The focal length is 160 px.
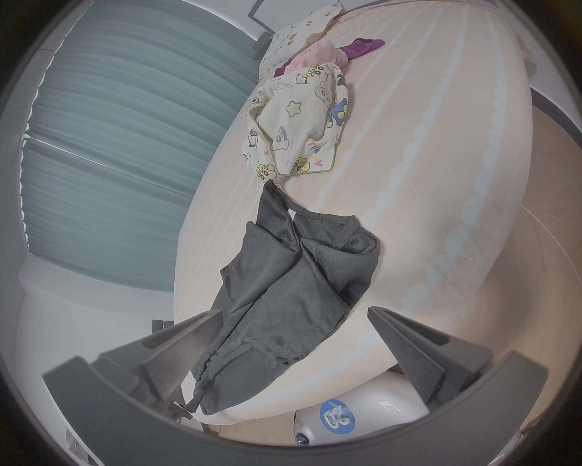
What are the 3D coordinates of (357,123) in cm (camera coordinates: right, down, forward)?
(9.7, -15.9, 18.9)

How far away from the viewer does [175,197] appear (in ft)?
4.586

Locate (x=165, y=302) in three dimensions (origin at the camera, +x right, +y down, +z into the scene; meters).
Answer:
(-1.886, 1.042, 1.866)

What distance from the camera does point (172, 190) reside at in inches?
52.35

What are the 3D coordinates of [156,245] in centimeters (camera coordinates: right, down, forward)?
(-164.2, 14.5, 156.1)

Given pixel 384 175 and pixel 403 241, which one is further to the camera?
pixel 384 175

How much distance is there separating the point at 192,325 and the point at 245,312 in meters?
0.202

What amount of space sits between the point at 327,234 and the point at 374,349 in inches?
5.07

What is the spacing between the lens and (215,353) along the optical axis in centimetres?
27.7

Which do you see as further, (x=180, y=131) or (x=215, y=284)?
(x=180, y=131)

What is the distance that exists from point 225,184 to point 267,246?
41.3cm

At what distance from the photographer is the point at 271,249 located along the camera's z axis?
8.69 inches

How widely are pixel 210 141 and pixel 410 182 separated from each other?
5.438ft

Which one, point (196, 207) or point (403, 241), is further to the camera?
point (196, 207)

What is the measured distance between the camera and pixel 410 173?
0.412 feet

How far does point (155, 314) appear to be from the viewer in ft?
5.394

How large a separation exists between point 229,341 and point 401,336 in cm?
30.1

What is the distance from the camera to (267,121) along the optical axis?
208 millimetres

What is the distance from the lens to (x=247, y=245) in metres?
0.275

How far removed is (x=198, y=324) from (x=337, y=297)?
0.362ft

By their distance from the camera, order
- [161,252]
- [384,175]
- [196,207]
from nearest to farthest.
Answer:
[384,175] → [196,207] → [161,252]

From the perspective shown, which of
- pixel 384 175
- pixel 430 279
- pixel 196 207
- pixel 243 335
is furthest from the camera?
pixel 196 207

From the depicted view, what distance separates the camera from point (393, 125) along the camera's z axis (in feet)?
0.483
